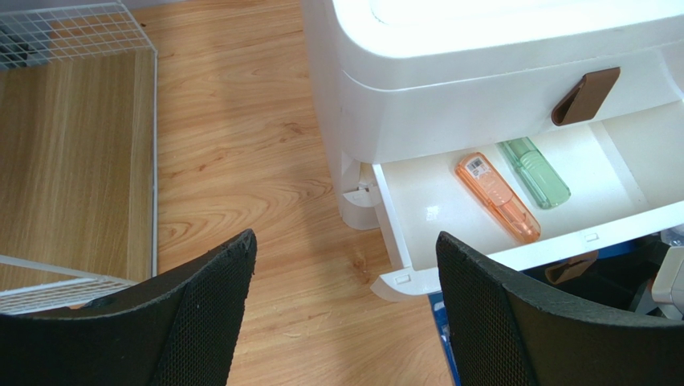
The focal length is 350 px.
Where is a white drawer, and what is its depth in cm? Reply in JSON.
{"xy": [616, 156], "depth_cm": 30.4}
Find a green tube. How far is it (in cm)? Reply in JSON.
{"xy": [549, 190], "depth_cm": 27.9}
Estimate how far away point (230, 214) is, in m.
0.371
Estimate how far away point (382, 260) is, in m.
0.357
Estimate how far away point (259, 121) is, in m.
0.414
